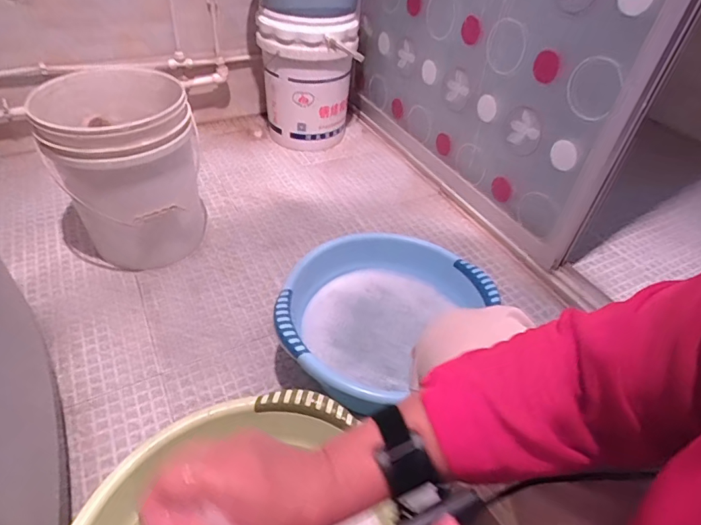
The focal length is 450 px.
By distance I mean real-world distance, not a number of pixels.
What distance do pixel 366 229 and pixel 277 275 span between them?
11.39 inches

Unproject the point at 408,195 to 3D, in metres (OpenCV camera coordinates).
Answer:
(0.169, -0.197, 1.320)

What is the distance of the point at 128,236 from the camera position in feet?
3.217

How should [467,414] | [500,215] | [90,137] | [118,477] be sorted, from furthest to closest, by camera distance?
[500,215], [90,137], [118,477], [467,414]

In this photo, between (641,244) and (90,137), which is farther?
(641,244)

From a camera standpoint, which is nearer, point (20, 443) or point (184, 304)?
point (20, 443)

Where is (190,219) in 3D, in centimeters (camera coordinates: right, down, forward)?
(-37.9, -10.2, 107.0)

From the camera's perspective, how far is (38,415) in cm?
74.1

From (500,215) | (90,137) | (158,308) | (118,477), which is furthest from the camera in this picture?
(500,215)

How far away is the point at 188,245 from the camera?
3.633 feet

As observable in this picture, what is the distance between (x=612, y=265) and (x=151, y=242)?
113.1 cm

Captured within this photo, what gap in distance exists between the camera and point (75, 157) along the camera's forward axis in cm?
84.5

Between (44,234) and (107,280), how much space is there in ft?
0.846

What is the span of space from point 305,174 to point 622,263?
912 mm

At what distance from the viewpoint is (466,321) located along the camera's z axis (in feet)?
1.493

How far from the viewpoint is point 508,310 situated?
44.9 cm

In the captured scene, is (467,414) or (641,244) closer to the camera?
(467,414)

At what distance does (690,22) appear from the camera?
71.4 cm

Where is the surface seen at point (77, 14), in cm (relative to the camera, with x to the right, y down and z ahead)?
(-74.0, -67.3, 122.0)

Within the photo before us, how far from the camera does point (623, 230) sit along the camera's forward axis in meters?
1.253

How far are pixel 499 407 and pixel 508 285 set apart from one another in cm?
84.1

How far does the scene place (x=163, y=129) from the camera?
35.58 inches

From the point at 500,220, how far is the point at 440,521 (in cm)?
98.3
